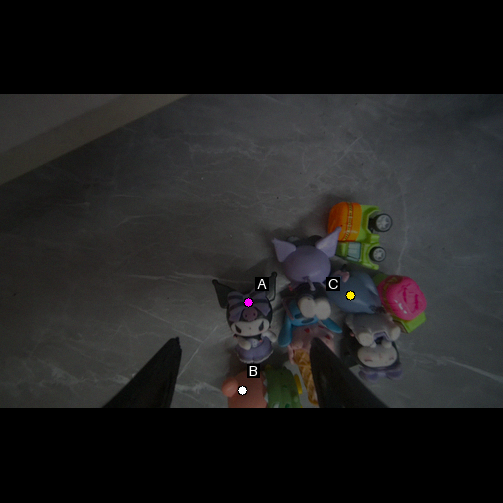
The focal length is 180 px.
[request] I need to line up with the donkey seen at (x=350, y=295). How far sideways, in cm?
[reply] 8.4 cm to the right.
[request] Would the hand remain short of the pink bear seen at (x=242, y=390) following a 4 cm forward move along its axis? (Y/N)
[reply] N.
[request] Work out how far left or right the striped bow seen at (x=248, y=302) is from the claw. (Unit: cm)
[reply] 0.4 cm to the right.
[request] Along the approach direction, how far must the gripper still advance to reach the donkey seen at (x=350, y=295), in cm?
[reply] Approximately 4.4 cm.
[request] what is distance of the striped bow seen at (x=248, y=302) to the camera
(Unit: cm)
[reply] Approximately 13.5 cm.
